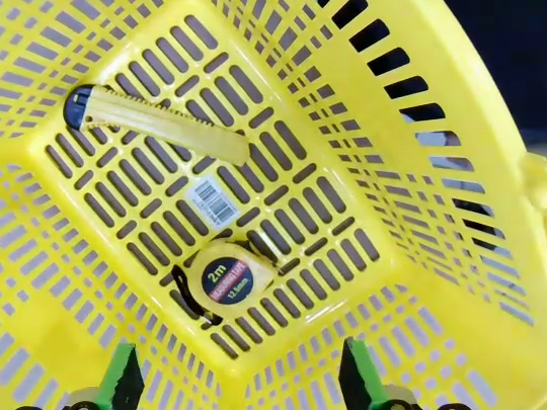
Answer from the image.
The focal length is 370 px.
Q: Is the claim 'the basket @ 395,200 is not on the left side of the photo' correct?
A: Yes.
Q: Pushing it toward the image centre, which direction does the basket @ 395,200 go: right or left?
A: Left.
